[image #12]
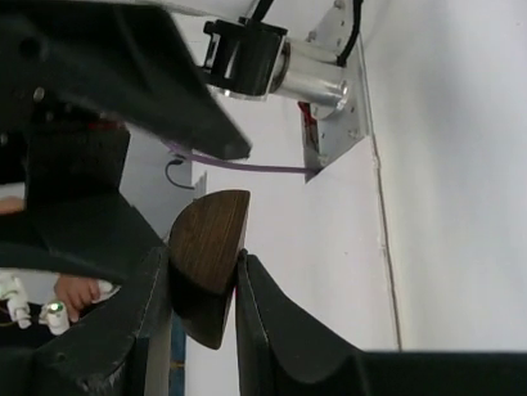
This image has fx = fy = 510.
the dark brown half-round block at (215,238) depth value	130 mm
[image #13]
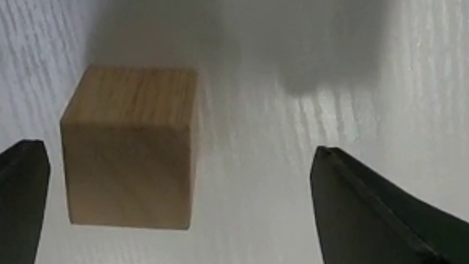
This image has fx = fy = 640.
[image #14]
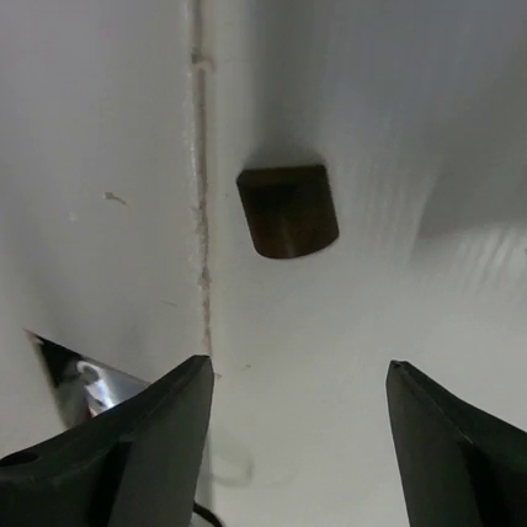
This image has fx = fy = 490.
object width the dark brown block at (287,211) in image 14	31 mm
